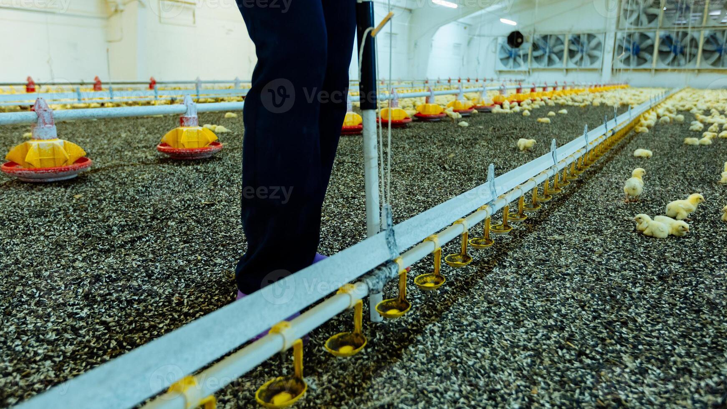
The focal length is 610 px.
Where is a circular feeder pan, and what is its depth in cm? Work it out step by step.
Location: (190, 151)
Edges: (157, 150), (221, 150)
Size in pixels = 221 - 157 = 64 px
Actual size ≈ 34.3 cm
Depth = focal length × actual size / size in pixels = 610 × 34.3 / 64 = 326.9 cm
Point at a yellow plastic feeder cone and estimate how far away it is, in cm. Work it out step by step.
Location: (190, 137)
Edges: (181, 158), (196, 105)
Size in pixels = √((196 - 181)² + (158 - 105)²) = 55 px
Actual size ≈ 30.2 cm
Depth = focal length × actual size / size in pixels = 610 × 30.2 / 55 = 334.9 cm
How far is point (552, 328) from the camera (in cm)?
161.8
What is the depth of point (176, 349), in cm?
125.1
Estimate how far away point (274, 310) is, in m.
1.37
